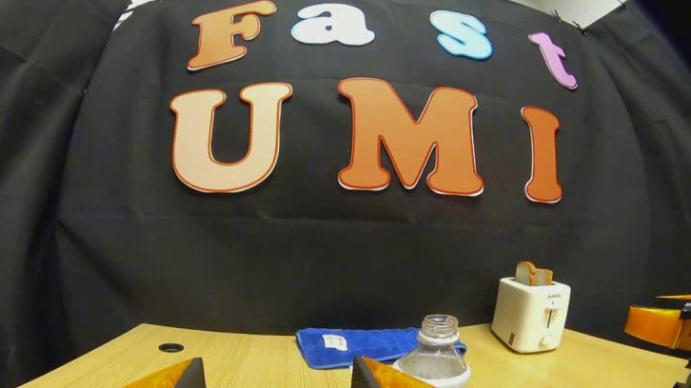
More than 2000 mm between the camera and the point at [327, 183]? No
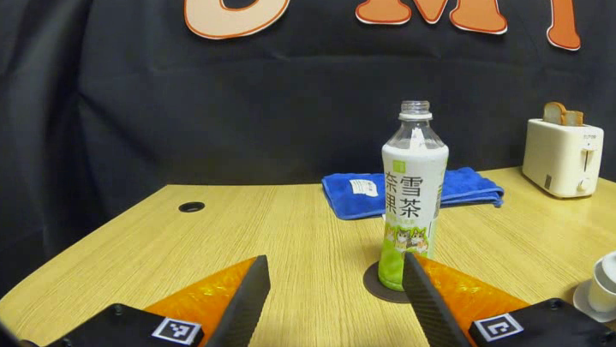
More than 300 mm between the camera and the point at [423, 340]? No
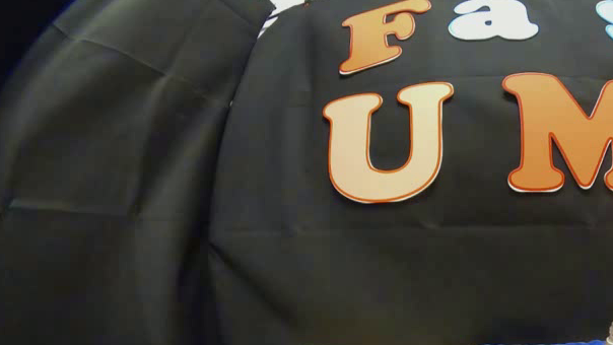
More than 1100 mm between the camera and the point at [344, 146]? No
